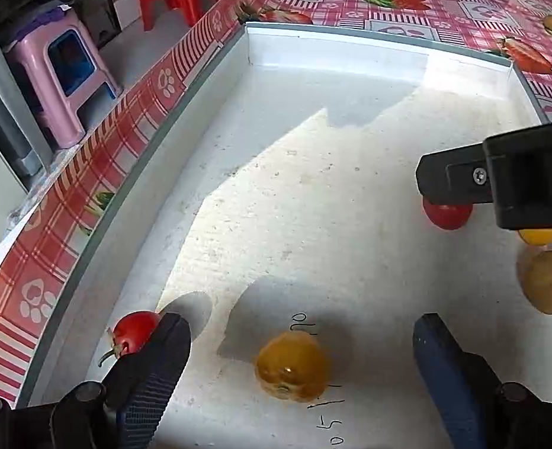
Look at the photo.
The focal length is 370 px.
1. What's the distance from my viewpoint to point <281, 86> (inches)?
approximately 9.8 in
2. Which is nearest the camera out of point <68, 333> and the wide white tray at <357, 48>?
point <68, 333>
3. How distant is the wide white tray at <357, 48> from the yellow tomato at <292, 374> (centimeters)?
approximately 22.8 cm
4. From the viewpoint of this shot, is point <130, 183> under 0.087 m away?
nope
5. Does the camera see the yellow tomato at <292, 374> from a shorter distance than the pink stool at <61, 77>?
yep
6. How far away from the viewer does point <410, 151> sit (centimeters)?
approximately 19.7 cm
